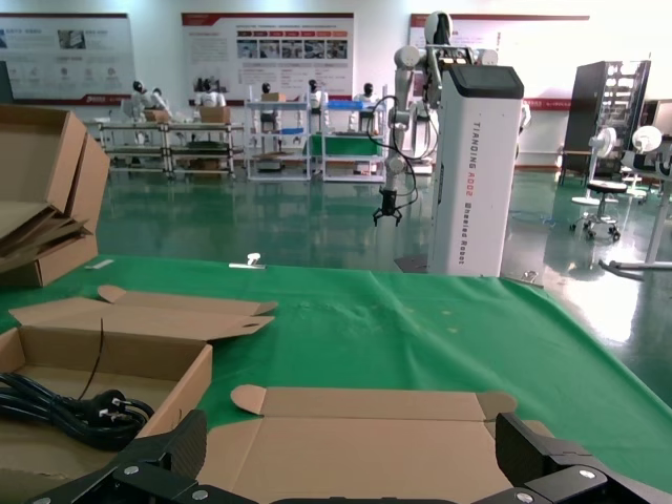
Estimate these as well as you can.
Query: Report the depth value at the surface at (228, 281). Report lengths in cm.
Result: The z-distance from the camera to the surface at (228, 281) is 75.8 centimetres.
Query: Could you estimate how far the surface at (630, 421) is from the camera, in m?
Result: The camera is separated from the surface at (630, 421) by 0.436 metres.
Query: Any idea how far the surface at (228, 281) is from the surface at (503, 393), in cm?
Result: Taking depth into account, the surface at (228, 281) and the surface at (503, 393) are 49.8 centimetres apart.
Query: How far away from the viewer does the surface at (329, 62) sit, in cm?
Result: In this image, the depth of the surface at (329, 62) is roughly 566.3 centimetres.
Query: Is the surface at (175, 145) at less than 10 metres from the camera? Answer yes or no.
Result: yes
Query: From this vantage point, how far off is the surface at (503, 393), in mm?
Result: In camera coordinates, the surface at (503, 393) has a depth of 474 millimetres.
